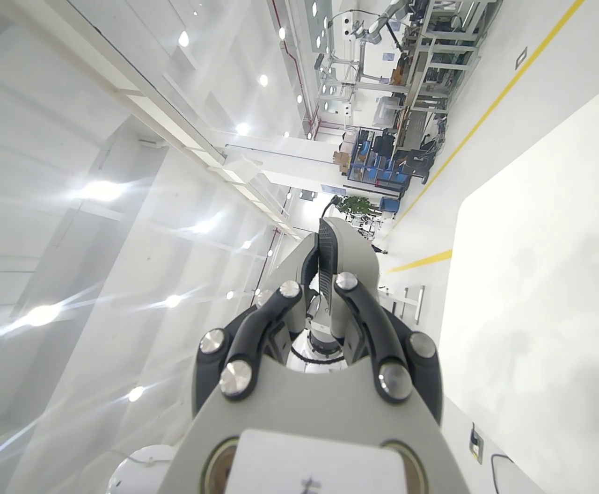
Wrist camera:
Between the spot at pixel x=514, y=122 and the spot at pixel x=382, y=162, the one closer to the camera is the spot at pixel x=514, y=122.
Between the spot at pixel x=549, y=66 and the spot at pixel x=358, y=139, the one closer to the camera is the spot at pixel x=549, y=66.
Between the spot at pixel x=540, y=314 and the spot at pixel x=389, y=173, the one closer to the camera is the spot at pixel x=540, y=314.
